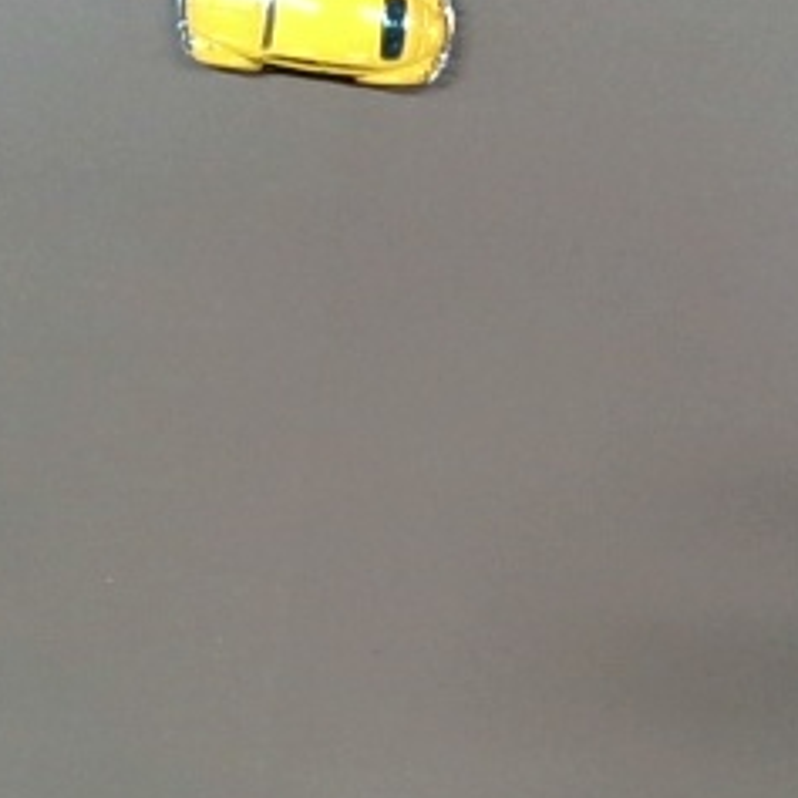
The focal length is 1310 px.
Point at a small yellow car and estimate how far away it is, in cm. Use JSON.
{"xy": [257, 11], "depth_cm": 51.9}
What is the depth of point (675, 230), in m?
0.569
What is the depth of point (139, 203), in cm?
56.6
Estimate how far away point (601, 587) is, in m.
0.609
